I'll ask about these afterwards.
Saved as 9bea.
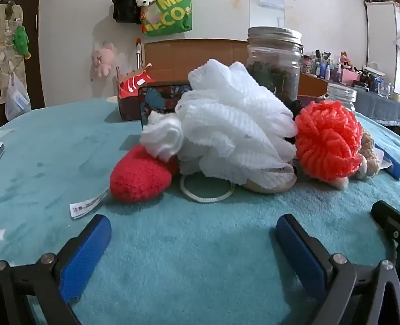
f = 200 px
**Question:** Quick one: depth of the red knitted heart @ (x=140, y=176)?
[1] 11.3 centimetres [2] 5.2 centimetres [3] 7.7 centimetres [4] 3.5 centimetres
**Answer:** [1]

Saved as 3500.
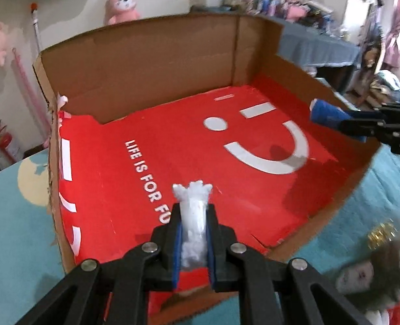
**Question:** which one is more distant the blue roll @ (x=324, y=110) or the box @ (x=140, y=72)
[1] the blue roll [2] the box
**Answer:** [2]

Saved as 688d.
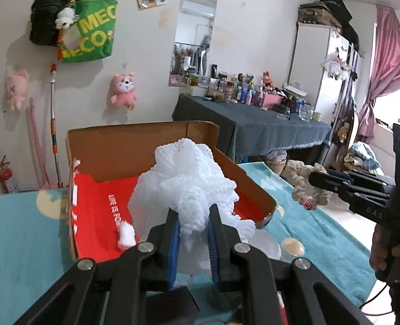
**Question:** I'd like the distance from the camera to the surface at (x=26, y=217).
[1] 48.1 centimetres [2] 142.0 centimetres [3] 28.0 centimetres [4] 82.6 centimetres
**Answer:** [3]

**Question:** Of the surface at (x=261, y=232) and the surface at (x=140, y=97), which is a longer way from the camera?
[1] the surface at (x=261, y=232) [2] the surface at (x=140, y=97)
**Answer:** [2]

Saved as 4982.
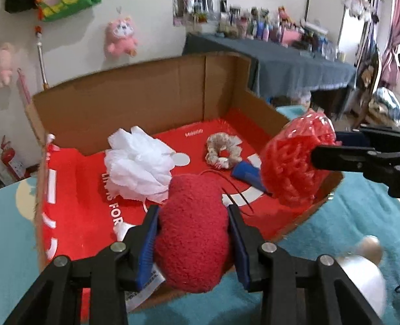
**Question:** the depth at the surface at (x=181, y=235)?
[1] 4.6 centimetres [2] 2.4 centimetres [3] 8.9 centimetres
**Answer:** [3]

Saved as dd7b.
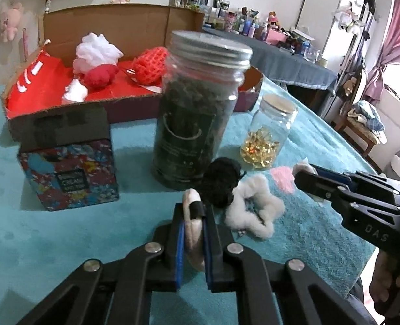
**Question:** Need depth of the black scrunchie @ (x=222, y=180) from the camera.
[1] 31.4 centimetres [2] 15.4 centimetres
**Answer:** [2]

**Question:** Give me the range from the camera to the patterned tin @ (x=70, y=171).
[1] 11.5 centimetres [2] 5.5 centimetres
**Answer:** [1]

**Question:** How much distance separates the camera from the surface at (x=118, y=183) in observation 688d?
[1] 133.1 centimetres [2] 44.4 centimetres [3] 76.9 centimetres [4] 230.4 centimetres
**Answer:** [2]

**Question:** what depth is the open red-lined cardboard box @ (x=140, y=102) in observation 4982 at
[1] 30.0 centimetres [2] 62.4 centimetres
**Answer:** [1]

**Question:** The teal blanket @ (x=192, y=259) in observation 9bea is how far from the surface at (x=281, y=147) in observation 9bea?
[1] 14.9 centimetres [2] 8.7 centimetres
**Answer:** [2]

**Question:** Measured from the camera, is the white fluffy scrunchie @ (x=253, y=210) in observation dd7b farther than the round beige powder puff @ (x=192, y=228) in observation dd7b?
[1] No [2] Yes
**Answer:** [2]

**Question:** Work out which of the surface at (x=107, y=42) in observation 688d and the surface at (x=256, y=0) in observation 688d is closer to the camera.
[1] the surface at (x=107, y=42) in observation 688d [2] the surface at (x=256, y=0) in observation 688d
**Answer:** [1]

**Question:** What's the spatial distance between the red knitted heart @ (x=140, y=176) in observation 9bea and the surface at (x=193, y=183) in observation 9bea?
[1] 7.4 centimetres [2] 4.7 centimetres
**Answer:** [2]

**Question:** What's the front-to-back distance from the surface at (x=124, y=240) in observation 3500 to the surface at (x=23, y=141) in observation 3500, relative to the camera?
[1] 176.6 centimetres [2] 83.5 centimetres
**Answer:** [2]

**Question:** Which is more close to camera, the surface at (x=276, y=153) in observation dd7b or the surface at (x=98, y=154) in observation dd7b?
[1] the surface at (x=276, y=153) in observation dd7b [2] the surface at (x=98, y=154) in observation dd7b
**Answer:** [2]

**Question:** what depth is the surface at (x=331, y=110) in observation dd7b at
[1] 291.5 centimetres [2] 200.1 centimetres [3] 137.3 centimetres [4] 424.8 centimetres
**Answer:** [2]

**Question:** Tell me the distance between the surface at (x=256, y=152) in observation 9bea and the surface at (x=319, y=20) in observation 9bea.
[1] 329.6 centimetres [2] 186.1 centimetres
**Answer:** [2]

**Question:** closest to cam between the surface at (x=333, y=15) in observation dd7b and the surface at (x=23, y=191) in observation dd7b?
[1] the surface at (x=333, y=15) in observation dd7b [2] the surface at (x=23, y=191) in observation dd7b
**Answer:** [2]

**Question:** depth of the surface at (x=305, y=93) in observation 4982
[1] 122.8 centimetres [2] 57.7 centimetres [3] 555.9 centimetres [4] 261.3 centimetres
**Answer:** [1]

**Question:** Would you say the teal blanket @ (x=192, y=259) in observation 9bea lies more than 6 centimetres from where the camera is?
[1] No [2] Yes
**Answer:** [2]

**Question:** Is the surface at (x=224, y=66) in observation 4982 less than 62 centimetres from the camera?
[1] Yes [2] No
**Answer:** [1]

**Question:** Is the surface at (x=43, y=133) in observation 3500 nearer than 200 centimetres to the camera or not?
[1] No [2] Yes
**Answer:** [2]

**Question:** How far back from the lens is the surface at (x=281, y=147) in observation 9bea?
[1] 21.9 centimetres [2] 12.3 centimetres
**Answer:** [2]

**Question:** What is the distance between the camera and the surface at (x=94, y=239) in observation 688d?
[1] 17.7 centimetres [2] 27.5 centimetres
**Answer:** [2]

